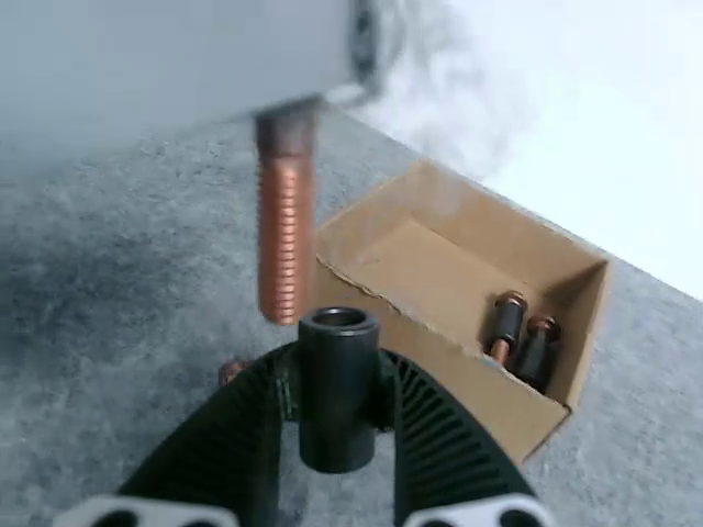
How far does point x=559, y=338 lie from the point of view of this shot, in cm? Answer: 31.2 cm
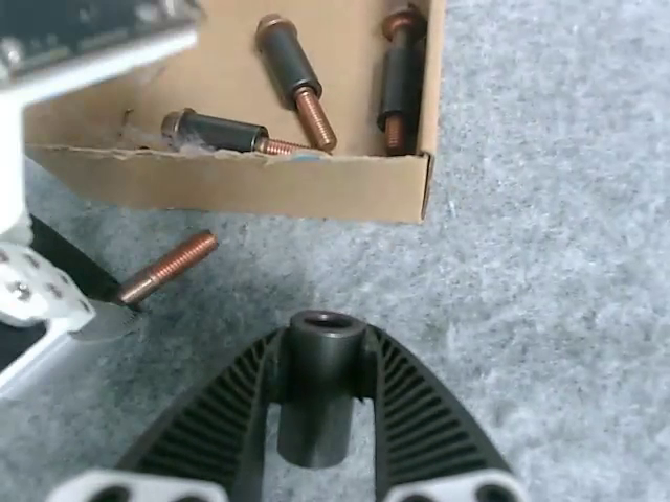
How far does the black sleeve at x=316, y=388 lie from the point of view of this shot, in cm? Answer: 11.6 cm
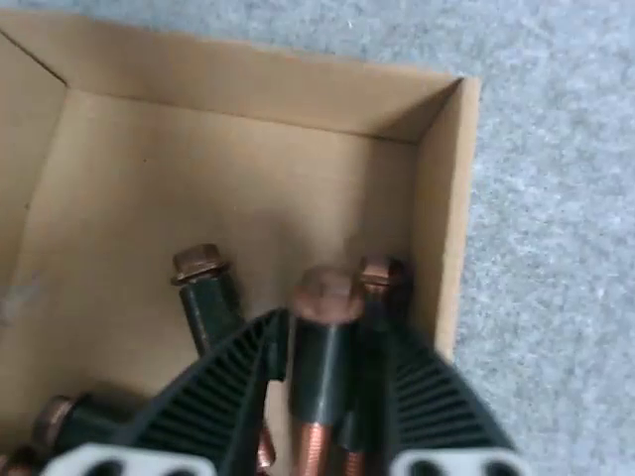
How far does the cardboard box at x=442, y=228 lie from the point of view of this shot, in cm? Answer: 12.4 cm
